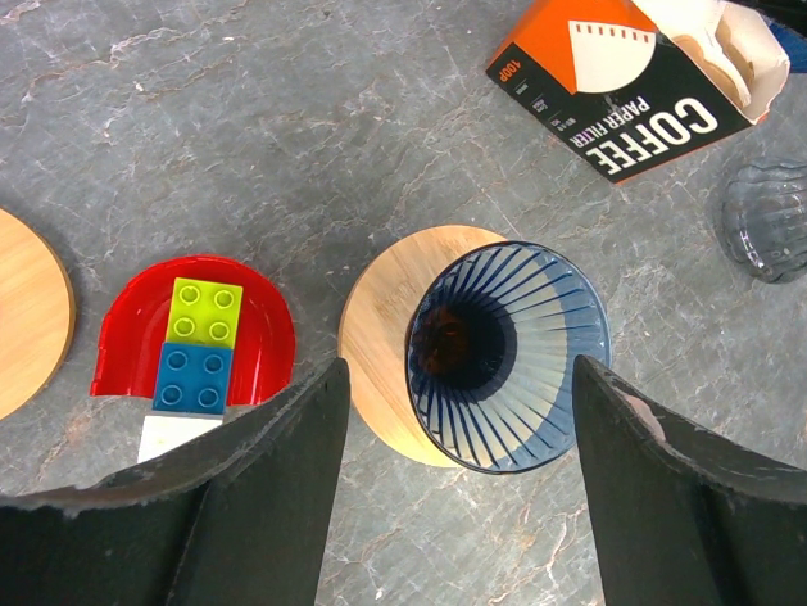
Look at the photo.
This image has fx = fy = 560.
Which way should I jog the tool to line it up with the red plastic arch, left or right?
Left.
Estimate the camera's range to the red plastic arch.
Around 11.2 in.
